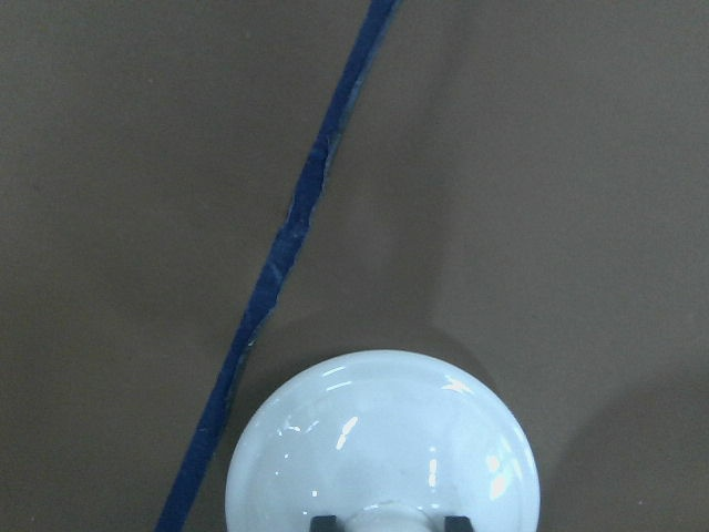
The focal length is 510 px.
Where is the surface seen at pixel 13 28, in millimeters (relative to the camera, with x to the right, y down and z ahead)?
(-114, -80, 171)

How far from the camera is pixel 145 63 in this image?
0.562 feet

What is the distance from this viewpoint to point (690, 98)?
166 mm

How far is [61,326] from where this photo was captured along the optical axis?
0.19m

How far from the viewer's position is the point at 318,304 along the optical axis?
0.18 m

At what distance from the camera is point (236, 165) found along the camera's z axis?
0.18 m

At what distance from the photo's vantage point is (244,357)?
0.19 meters

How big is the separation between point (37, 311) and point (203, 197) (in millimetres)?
77

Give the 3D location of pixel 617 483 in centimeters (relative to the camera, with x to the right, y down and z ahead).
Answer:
(9.9, 8.2, 19.4)

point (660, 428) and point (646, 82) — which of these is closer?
point (646, 82)

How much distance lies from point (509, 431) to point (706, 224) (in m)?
0.10

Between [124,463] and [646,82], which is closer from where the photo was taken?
[646,82]

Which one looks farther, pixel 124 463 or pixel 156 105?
pixel 124 463

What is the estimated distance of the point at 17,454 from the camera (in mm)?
201

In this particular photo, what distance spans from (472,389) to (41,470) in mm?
170

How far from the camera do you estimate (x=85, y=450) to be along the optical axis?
19.9 cm

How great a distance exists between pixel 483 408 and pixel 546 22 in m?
0.13

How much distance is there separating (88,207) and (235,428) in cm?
9.6

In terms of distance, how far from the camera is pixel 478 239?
0.18 m

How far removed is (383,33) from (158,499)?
0.19 meters

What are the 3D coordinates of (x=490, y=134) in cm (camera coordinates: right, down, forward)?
(4.5, -4.4, 17.1)
